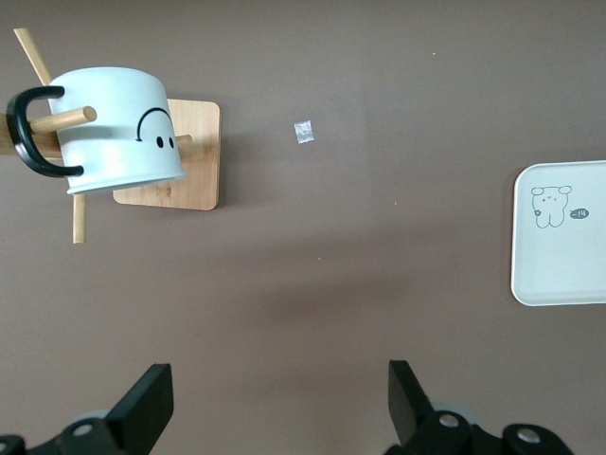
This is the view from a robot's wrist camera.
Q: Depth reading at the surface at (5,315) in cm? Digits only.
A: 60.9
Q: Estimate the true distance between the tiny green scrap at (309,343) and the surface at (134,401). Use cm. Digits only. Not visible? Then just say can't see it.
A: can't see it
